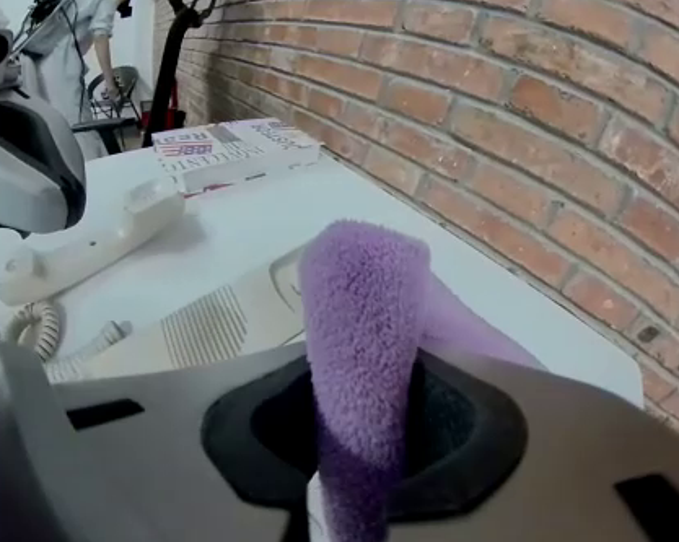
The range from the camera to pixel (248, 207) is 30.1 cm.
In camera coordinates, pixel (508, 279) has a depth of 29.2 cm.
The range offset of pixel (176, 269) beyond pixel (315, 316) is 14.2 cm.
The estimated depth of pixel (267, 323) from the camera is 14.7 cm.
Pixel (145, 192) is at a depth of 21.3 cm.
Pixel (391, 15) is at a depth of 23.4 cm.
